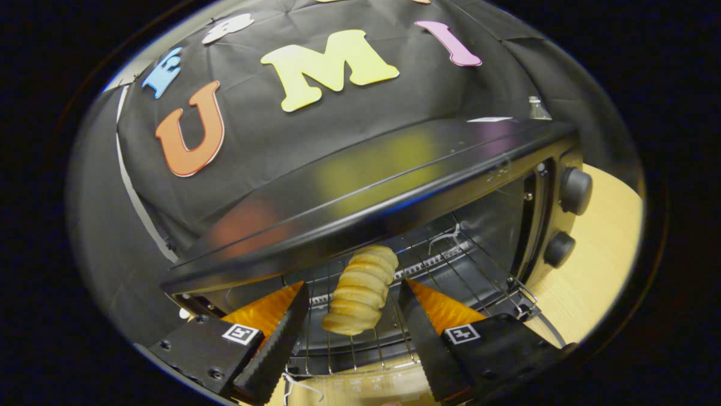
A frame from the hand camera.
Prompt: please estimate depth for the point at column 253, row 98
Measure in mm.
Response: 415

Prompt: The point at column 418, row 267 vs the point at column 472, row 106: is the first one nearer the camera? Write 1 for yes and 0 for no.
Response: 1

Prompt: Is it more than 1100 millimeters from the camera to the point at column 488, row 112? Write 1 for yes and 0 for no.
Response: 0

